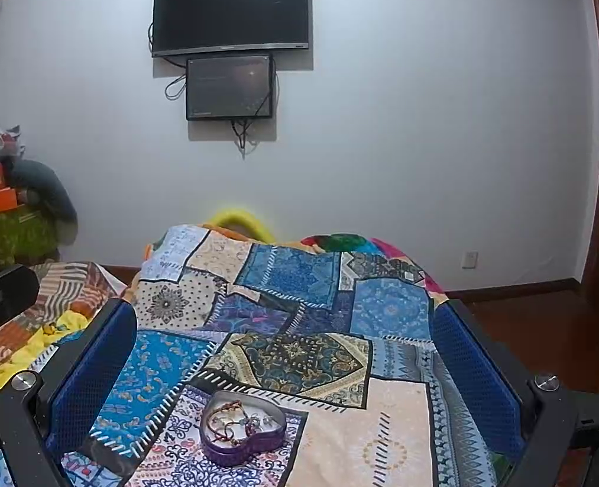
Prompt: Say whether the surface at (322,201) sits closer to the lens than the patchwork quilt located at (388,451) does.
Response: No.

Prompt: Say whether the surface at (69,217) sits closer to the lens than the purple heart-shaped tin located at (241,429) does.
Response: No.

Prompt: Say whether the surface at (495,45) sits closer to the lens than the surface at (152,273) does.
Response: No.

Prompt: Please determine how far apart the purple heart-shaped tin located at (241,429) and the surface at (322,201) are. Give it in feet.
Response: 5 ft.

